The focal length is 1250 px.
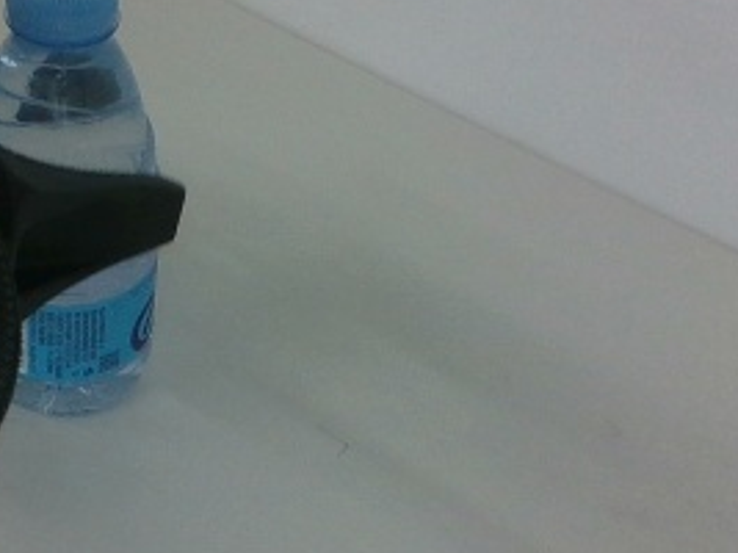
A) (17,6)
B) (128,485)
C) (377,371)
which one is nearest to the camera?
(17,6)

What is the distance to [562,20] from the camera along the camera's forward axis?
0.580m

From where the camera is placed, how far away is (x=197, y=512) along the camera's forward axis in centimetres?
42.9

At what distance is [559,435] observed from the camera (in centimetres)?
49.1

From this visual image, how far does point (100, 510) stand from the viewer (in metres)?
0.421

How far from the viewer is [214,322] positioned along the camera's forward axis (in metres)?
0.497

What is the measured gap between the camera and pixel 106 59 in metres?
0.355

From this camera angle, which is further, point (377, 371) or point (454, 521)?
point (377, 371)

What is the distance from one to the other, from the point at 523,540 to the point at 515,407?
0.207 feet

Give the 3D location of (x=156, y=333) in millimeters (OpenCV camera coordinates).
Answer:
(-83, 22, 486)

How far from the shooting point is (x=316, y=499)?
0.444 metres

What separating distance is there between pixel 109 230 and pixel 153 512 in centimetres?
11.5

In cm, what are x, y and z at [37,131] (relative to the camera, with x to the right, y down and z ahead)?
(-9.5, -4.2, 35.1)

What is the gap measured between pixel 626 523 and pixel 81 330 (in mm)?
209

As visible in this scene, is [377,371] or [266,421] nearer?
[266,421]

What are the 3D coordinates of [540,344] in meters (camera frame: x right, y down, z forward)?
(0.070, 0.028, 0.525)

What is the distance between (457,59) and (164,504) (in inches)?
11.40

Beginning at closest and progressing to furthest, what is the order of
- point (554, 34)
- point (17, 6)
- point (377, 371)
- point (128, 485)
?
point (17, 6) < point (128, 485) < point (377, 371) < point (554, 34)

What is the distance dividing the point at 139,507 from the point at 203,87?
0.833ft

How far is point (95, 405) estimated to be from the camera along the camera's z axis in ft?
1.457

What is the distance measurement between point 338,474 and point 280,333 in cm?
7.2

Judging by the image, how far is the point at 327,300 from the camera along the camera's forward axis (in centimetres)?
52.1

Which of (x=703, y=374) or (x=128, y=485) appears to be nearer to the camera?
(x=128, y=485)
